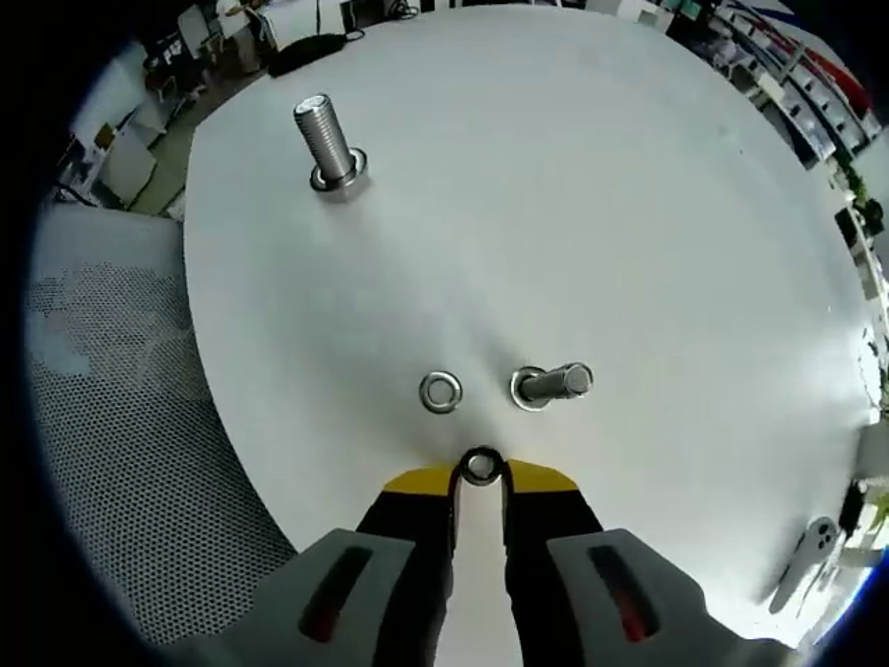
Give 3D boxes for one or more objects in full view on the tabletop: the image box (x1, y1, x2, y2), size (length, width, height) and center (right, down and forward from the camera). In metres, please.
silver metal bolt: [510, 363, 593, 411], [0.018, 0.015, 0.060], [0.036, 0.019, 0.099] m

